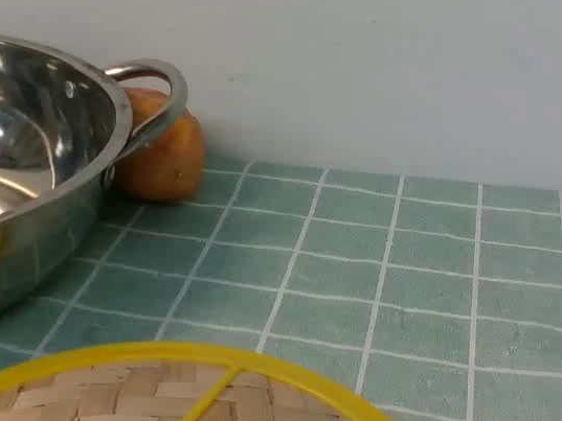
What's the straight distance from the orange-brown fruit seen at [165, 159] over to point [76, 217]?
Approximately 100 millimeters.
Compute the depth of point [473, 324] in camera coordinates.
Approximately 462 millimeters.
